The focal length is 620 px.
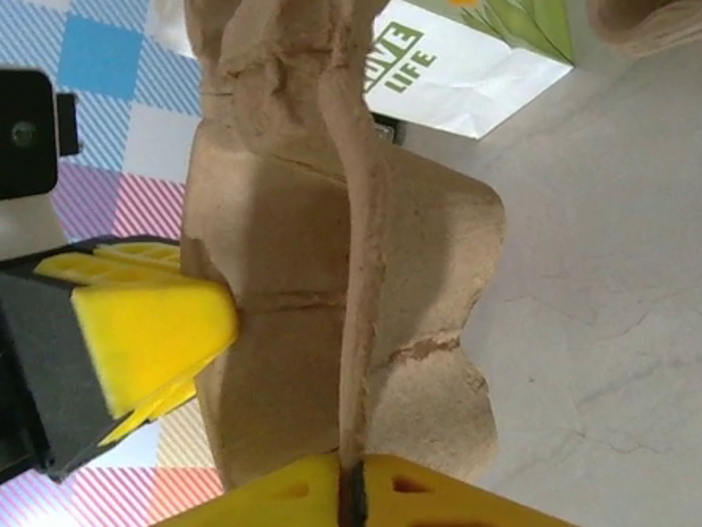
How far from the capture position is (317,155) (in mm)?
134

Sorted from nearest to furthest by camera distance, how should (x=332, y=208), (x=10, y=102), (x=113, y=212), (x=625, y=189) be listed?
1. (x=332, y=208)
2. (x=10, y=102)
3. (x=625, y=189)
4. (x=113, y=212)

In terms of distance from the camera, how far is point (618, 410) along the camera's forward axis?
0.358 m

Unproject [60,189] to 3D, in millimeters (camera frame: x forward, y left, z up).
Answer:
(709, 335, 86)

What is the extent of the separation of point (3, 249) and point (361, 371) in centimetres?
16.2

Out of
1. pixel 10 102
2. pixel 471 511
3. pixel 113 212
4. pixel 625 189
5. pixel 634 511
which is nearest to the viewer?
pixel 471 511

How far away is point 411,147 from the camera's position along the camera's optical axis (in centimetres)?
61.8

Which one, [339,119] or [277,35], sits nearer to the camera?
[339,119]

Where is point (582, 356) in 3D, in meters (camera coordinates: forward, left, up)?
(0.387, -0.144, -0.058)

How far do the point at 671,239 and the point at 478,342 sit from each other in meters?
0.178

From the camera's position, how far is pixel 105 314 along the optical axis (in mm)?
153

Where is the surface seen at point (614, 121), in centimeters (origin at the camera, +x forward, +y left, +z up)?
(38.9, -16.5, 8.9)

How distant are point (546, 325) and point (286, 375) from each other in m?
0.298

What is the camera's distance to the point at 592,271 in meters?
0.389

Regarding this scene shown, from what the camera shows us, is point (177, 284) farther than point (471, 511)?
Yes

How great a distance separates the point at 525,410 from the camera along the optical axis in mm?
426

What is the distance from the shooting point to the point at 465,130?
50.1 cm

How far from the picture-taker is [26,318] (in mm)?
167

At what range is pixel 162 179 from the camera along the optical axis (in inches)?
29.94

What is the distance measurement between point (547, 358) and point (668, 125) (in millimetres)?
162

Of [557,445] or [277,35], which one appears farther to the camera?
[557,445]

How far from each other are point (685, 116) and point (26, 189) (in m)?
0.329

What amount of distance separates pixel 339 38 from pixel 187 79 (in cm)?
73.8
